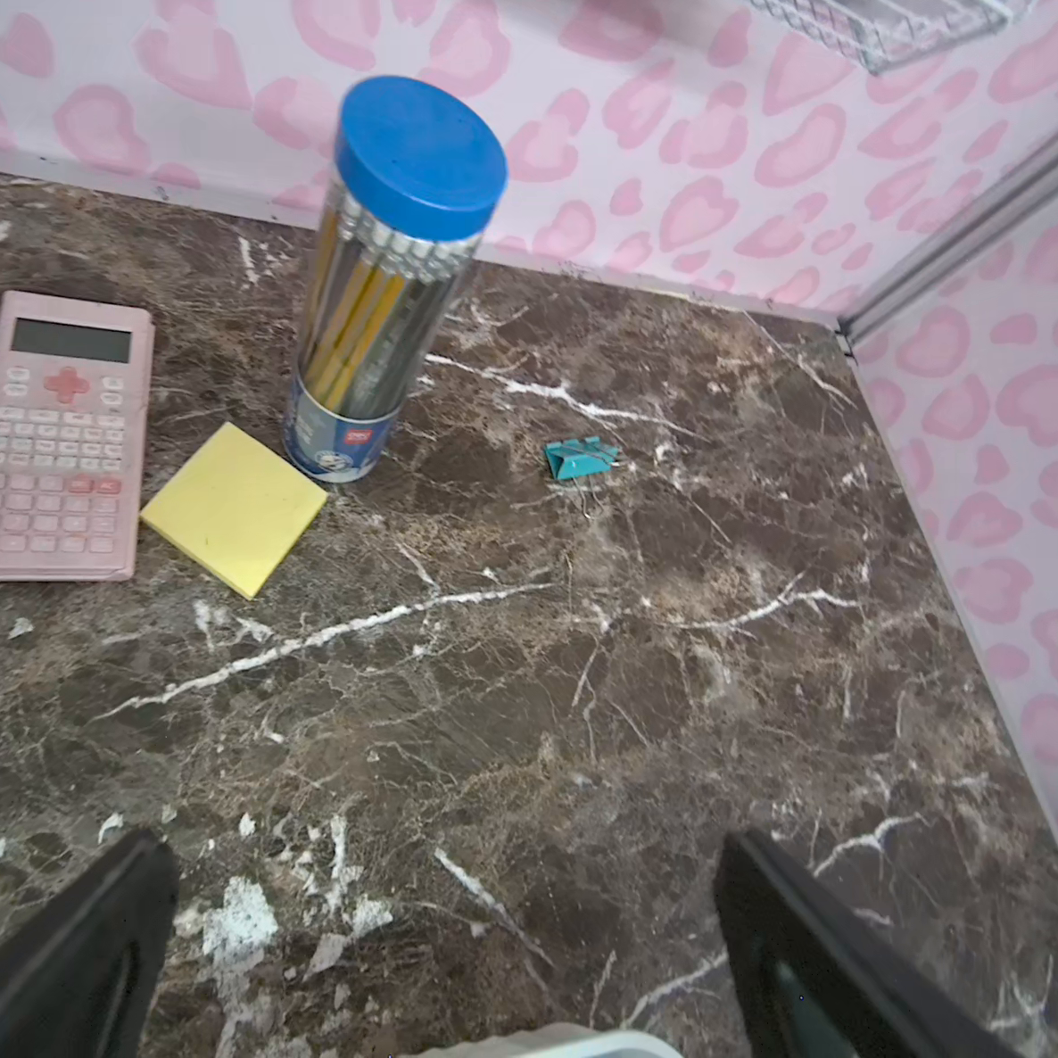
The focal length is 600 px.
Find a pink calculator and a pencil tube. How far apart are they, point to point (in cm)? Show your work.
Pink calculator: pixel (54, 440), depth ~ 32.4 cm
Pencil tube: pixel (387, 294), depth ~ 25.4 cm
Offset in the image plane ~ 19.2 cm
Depth offset = 32.4 - 25.4 = 7.0 cm
Straight-line distance = sqrt(offset in the image plane**2 + depth offset**2) = sqrt(19.2**2 + 7.0**2) = 20.4 cm
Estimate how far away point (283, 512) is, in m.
0.361
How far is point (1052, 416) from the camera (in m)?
0.572
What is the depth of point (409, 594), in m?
0.376
